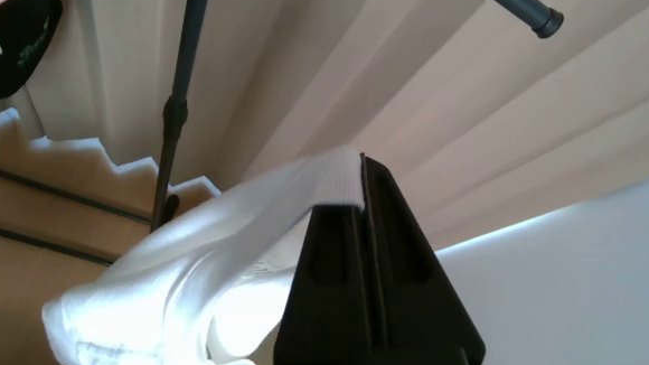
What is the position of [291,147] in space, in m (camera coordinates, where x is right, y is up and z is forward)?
(-0.091, 0.098, 1.023)

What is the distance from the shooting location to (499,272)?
112.7 centimetres

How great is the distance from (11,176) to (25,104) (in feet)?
0.832

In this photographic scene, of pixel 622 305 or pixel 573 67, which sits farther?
pixel 622 305

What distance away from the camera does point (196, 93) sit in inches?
34.21

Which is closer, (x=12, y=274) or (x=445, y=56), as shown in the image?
(x=445, y=56)

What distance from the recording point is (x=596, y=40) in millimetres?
584

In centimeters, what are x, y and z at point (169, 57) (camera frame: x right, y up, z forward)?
(-37.3, 30.1, 87.9)

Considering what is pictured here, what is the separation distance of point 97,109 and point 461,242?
1255mm

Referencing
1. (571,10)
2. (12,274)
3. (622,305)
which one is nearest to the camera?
(571,10)

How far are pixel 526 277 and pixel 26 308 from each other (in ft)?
4.647

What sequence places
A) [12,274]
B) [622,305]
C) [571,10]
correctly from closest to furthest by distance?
[571,10] → [622,305] → [12,274]

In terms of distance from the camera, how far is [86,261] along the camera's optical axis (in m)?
1.116

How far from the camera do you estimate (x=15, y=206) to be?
1092 millimetres

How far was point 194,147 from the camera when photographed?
1.108 meters

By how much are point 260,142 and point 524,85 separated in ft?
2.155

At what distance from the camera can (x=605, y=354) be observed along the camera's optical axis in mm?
786

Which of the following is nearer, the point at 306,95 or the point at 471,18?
the point at 471,18

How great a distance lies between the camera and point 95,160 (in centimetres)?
124.6

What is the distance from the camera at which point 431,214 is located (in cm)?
117.7

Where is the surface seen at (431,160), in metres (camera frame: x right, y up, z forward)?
(0.275, 0.056, 0.931)

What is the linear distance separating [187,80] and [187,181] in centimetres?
92.7

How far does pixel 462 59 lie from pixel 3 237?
130.0 centimetres
